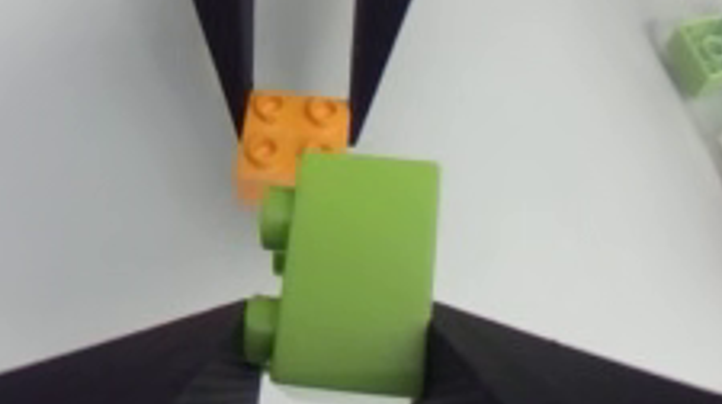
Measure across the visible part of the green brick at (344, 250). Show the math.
Physical span ≈ 3.2 cm
Edges: (329, 389), (355, 156)
Span in pixels = √((355 − 329)² + (389 − 156)²) = 234 px
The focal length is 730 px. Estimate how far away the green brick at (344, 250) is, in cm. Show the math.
Depth = focal length × physical span / span in pixels = 730 × 3.2 / 234 = 10.0 cm
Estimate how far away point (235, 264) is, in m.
0.257
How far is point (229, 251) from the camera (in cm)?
26.0
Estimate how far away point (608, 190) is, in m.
0.292
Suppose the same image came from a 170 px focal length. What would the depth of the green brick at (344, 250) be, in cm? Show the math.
Depth = focal length × physical span / span in pixels = 170 × 3.2 / 234 = 2.3 cm
